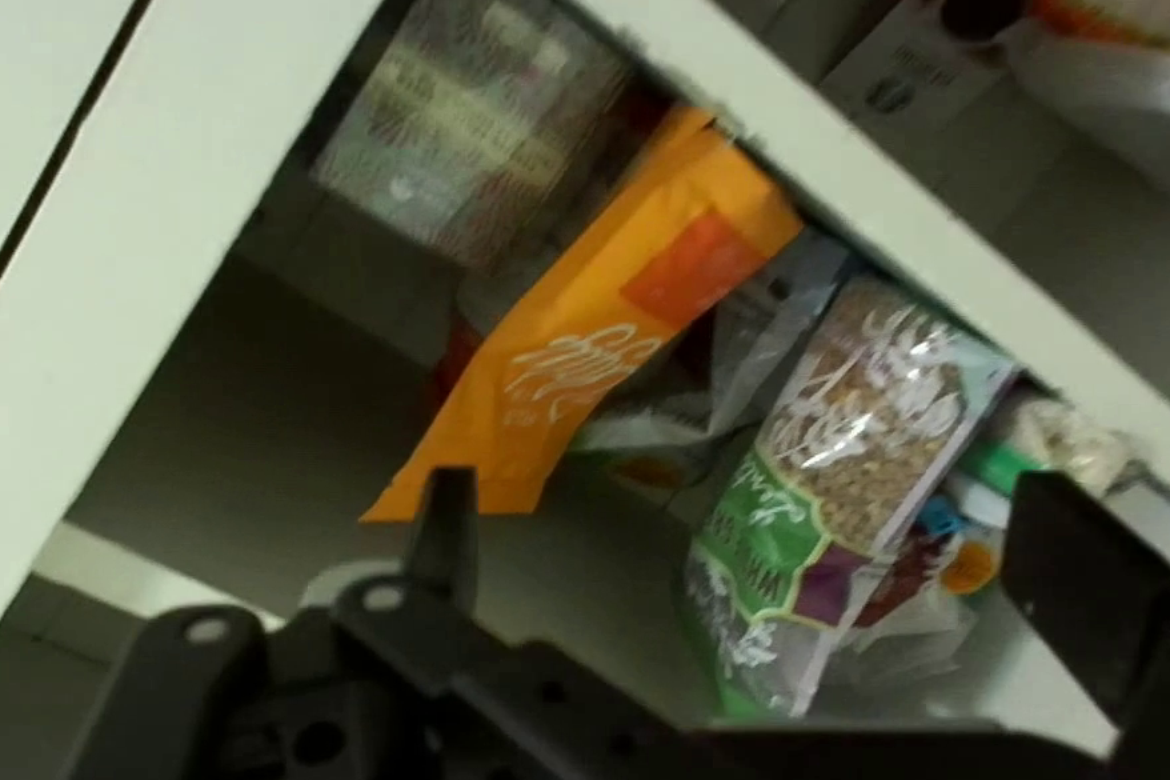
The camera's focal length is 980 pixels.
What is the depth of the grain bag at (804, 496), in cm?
40.2
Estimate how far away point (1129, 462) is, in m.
0.351
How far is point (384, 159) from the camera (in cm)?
33.4
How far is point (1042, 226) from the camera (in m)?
0.569
